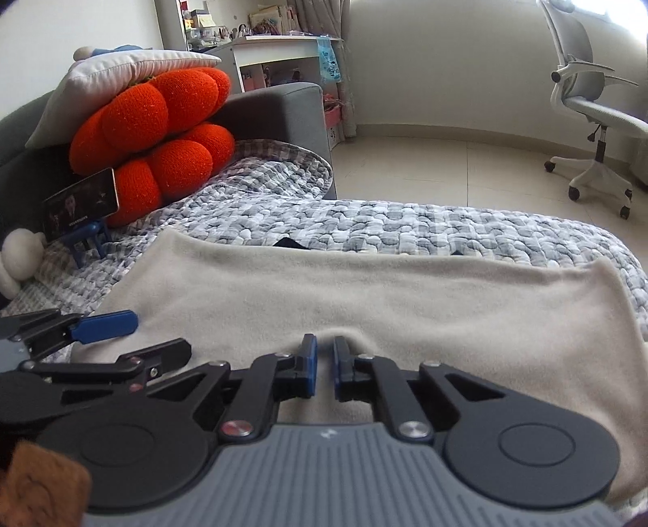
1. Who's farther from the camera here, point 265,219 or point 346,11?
Point 346,11.
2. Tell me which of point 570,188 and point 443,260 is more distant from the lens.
Point 570,188.
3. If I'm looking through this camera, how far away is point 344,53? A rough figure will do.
About 62 inches.
